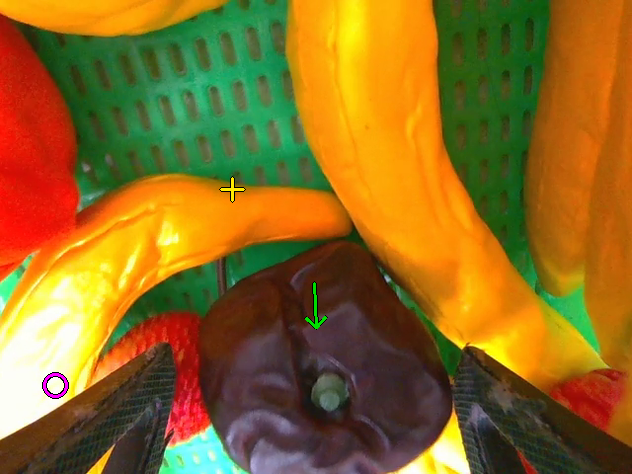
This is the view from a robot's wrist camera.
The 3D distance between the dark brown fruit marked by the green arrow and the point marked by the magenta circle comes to 7.0 cm.
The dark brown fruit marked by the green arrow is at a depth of 8.4 cm.
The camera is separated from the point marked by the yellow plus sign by 10.3 cm.
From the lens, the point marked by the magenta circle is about 9.8 cm away.
